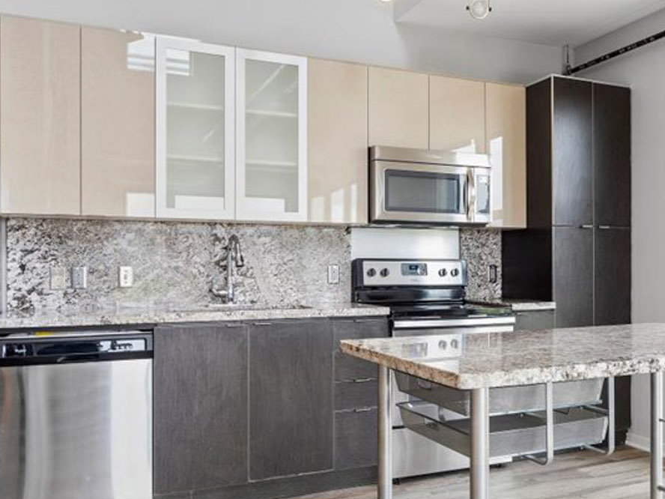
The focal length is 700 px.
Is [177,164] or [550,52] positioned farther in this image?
[550,52]

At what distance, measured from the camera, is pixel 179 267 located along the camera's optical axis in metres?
3.99

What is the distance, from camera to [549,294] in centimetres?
409

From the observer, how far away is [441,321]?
3.71m

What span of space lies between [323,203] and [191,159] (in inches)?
28.1

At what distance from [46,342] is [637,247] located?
3.33 m

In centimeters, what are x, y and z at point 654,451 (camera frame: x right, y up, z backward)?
(134, -84, -274)

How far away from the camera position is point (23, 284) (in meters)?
3.75

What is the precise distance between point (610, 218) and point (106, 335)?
2958 mm

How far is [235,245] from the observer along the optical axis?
13.4 feet

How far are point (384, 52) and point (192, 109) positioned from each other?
134cm

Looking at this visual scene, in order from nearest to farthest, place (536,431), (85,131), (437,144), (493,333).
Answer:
(536,431) → (493,333) → (85,131) → (437,144)

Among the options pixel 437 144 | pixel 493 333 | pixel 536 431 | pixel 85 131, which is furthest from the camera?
pixel 437 144

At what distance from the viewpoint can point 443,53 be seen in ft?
14.9

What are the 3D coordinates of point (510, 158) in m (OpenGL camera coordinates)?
(1.13, 0.57, -4.31)

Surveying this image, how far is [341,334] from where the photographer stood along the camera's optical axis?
11.9ft

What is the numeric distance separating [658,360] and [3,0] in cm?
352

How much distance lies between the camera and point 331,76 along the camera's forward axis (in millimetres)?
3932

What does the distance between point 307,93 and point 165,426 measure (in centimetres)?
184

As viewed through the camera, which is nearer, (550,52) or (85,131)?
(85,131)

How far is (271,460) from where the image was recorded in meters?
3.50

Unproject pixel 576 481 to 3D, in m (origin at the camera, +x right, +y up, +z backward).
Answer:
(1.28, -1.22, -3.53)

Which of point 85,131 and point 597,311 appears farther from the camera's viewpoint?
point 597,311
